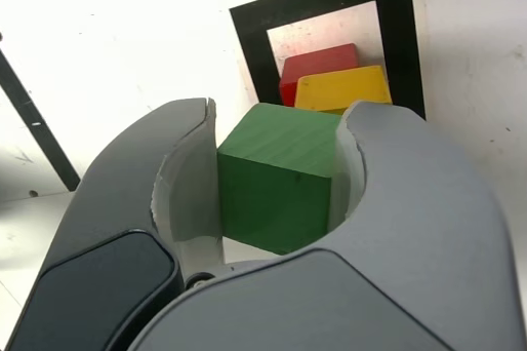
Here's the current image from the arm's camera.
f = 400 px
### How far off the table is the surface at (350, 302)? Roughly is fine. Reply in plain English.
Its height is 198 millimetres.

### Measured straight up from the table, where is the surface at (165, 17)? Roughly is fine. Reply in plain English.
It's 0 millimetres up.

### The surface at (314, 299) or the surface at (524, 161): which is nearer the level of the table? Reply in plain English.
The surface at (524, 161) is lower.

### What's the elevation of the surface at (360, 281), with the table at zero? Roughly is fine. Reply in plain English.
Its height is 194 millimetres.

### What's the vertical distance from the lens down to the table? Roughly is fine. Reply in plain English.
The camera is at 235 millimetres.

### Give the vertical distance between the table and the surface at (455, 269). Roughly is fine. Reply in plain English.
It's 190 millimetres up.

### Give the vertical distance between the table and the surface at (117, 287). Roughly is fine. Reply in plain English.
It's 198 millimetres up.

